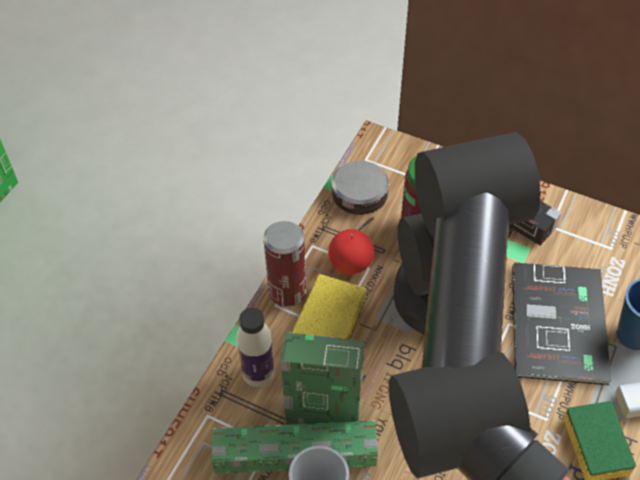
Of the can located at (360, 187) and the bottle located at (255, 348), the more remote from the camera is the can.
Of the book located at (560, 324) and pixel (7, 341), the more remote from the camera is pixel (7, 341).
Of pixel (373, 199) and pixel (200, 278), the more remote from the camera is pixel (200, 278).
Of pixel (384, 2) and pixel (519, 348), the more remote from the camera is pixel (384, 2).
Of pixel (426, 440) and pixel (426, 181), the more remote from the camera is pixel (426, 181).
